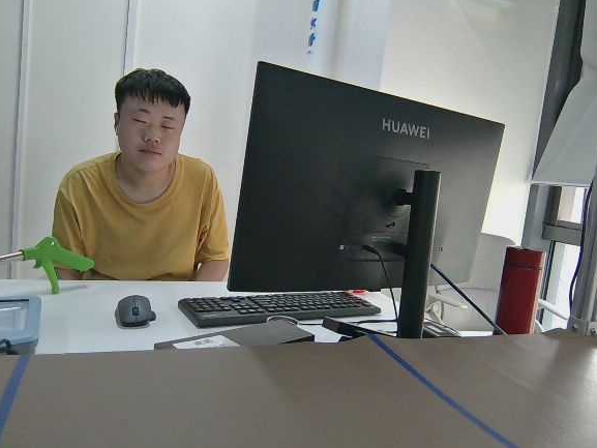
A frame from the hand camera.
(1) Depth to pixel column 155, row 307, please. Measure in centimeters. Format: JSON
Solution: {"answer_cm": 98.6}
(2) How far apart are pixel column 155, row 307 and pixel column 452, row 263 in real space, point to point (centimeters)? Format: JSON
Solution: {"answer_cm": 59.6}
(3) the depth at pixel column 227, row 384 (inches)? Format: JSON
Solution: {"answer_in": 19.4}
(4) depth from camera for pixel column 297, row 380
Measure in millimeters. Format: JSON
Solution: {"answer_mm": 519}
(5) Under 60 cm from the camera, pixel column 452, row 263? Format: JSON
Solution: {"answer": false}
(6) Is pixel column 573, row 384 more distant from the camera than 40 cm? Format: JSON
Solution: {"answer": true}
